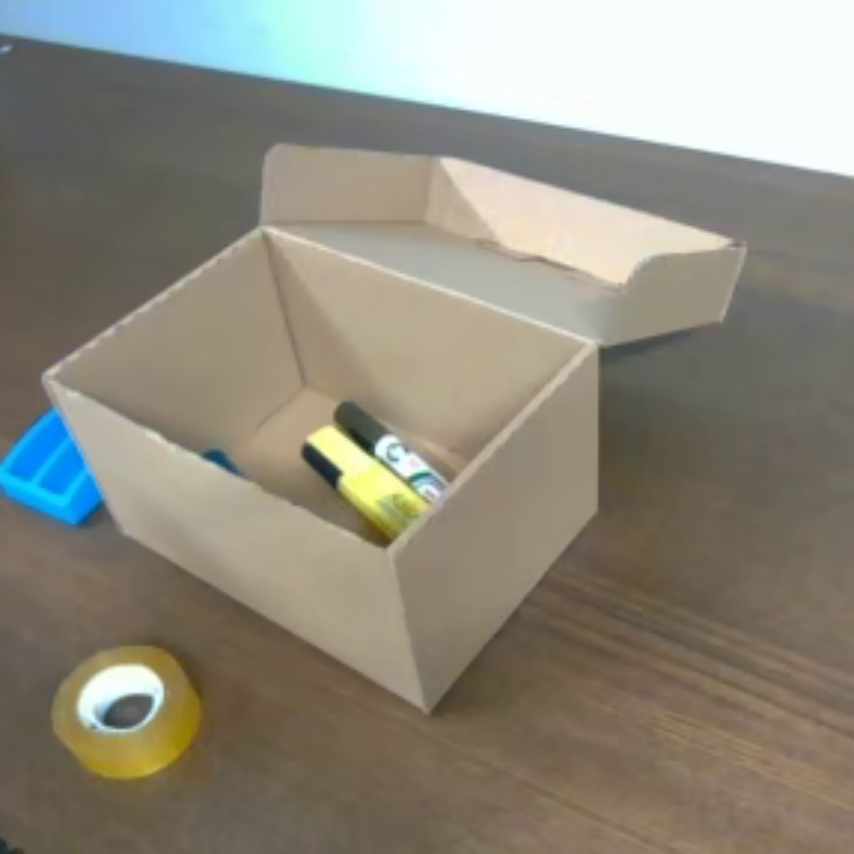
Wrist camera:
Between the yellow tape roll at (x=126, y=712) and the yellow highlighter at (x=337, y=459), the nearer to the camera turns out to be the yellow tape roll.
